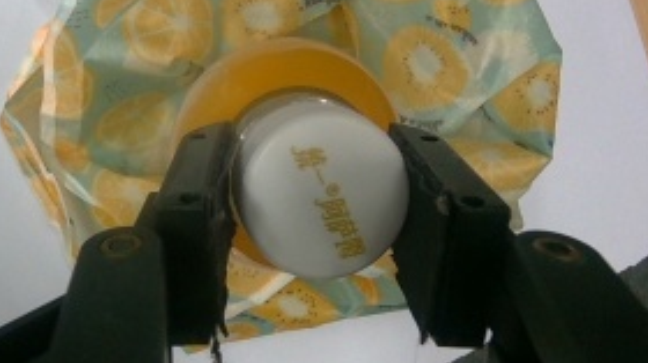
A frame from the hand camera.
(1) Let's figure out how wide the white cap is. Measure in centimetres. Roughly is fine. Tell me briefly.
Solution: The white cap has a width of 3cm.
